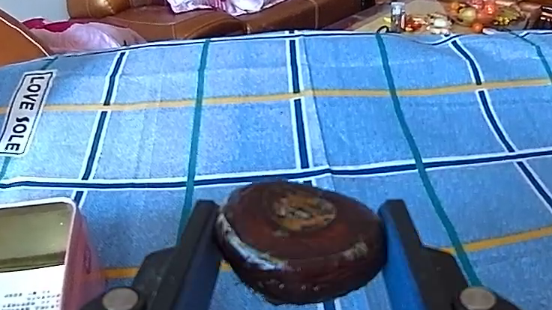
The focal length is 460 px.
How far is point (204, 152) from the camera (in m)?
0.316
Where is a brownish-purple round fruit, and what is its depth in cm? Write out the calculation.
Location: (301, 245)
Edges: (219, 242), (385, 242)
Size in pixels = 385 - 219 = 166 px
Real size: about 3.8 cm
Depth = focal length * real size / size in pixels = 460 * 3.8 / 166 = 10.5 cm
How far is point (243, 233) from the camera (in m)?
0.101
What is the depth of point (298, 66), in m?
0.382
